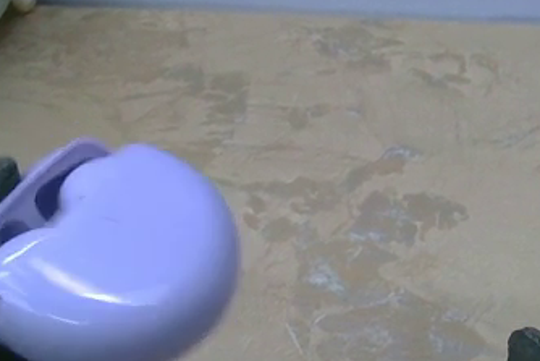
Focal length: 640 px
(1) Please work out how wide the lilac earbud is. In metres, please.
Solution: approximately 0.049m
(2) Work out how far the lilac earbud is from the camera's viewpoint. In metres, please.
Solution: approximately 0.113m
